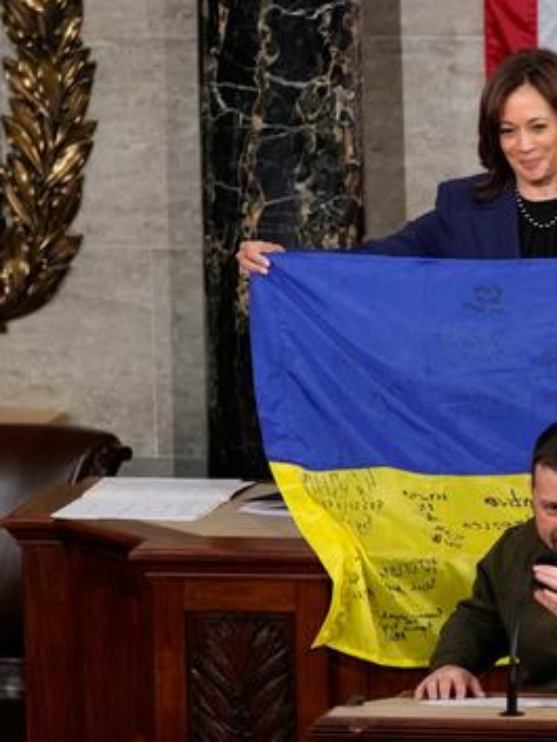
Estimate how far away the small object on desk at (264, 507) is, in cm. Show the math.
Edge pixels: (239, 507), (288, 507)
Real span ≈ 13.7 cm
Apparent span = 288 - 239 = 49 px
Focal length ≈ 5120 px
Depth = focal length * real span / apparent span = 5120 * 13.7 / 49 = 1431.5 cm
